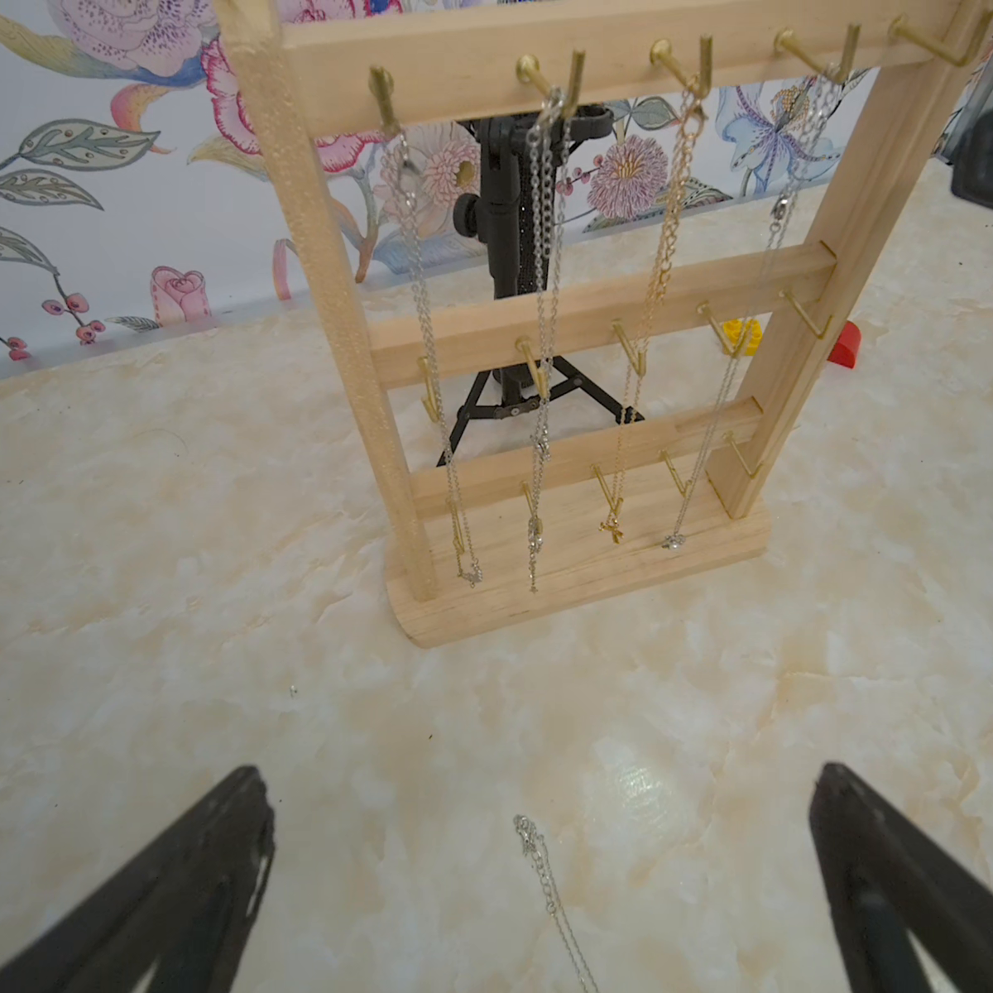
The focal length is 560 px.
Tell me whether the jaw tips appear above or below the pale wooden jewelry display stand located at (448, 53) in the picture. Below.
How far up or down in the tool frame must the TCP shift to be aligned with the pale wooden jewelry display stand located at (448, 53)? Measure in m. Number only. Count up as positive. 0.116
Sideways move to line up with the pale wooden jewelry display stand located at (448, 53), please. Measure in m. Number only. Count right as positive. -0.025
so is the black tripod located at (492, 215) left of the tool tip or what Yes.
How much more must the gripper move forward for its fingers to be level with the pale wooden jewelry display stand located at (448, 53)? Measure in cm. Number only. 11.5
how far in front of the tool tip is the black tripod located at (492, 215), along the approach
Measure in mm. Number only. 261
